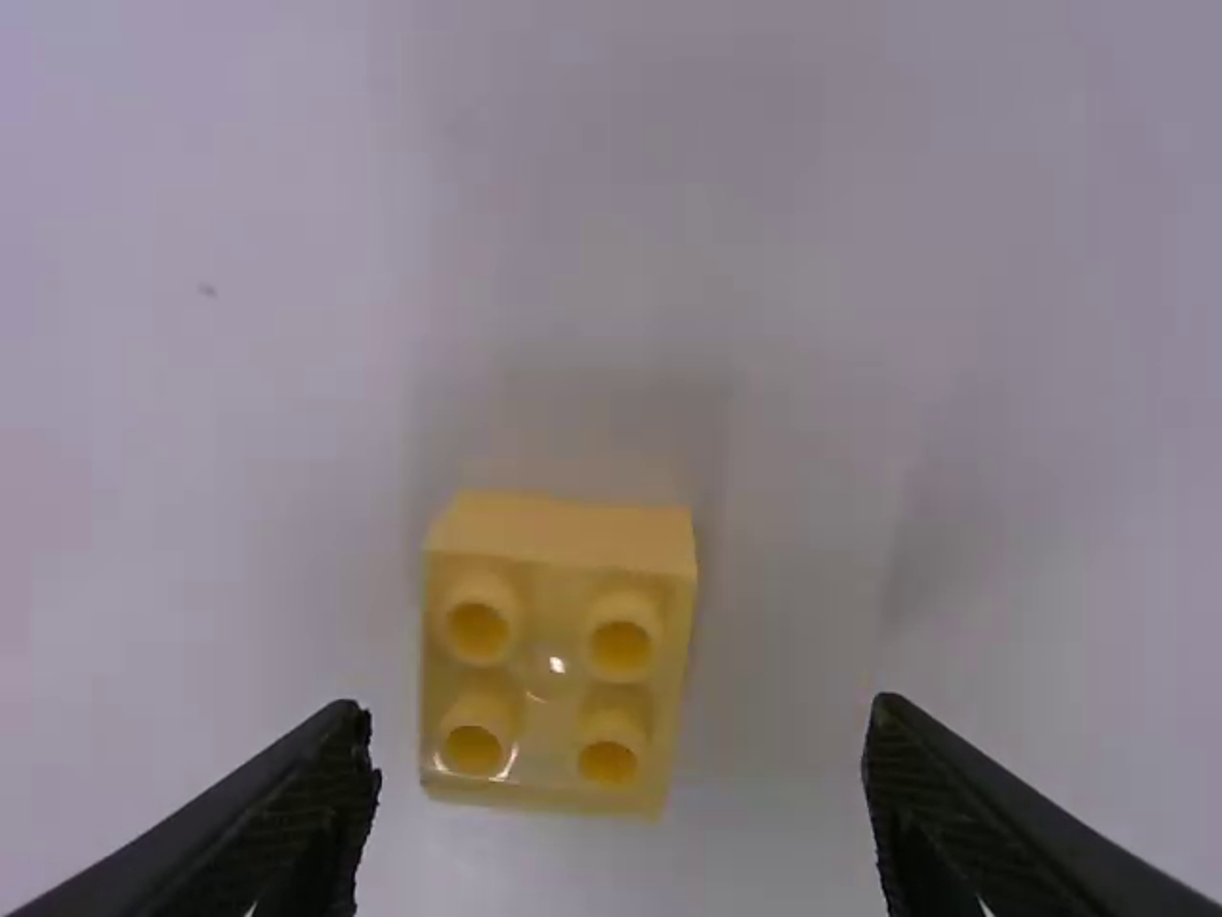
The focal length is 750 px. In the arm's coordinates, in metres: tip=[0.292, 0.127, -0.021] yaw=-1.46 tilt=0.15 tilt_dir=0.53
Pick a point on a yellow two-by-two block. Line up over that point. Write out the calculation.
Yellow two-by-two block: at (556, 660)
Going straight down, the gripper lands at: (618, 741)
Error right in the image ~ -0.008 m
Error up in the image ~ 0.014 m
Image right, in the arm's axes = (cos(yaw), sin(yaw)) = (cos(-1.46), sin(-1.46)) = (0.111, -0.994)
Image up, in the arm's axes = (-sin(yaw), cos(yaw)) = (0.994, 0.111)
Move = error right * image right + error up * image up = -0.008 * (0.111, -0.994) + 0.014 * (0.994, 0.111) = (0.013, 0.010) m
Goal = tip + move = (0.292, 0.127) + (0.013, 0.010) = (0.305, 0.137) m
Distance to move = sqrt(0.013**2 + 0.010**2) = 0.016 m
Lined up before the move (within 0.02 m)? 0.016 < 0.02, so yes
